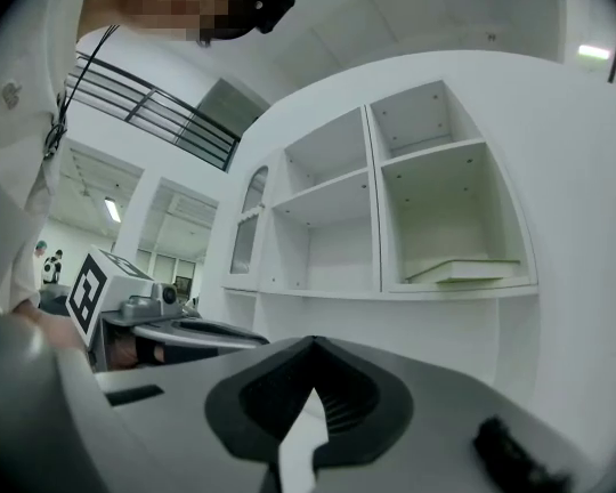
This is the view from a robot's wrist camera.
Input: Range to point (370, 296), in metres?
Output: 0.32 metres
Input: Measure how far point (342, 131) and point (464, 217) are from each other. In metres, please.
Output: 0.54 metres
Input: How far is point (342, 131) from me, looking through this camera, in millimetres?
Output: 622 millimetres
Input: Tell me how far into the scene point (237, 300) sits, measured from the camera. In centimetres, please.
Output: 74 centimetres
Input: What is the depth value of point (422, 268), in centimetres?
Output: 46 centimetres
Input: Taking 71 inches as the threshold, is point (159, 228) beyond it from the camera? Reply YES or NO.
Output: YES
